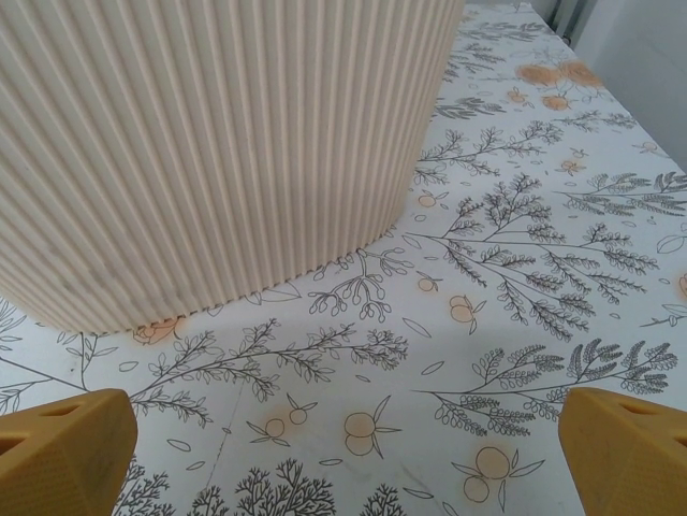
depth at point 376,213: 19.0 cm
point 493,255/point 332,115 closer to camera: point 332,115
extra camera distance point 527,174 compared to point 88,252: 10.8 cm
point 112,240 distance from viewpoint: 13.4 cm
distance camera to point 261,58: 10.9 cm
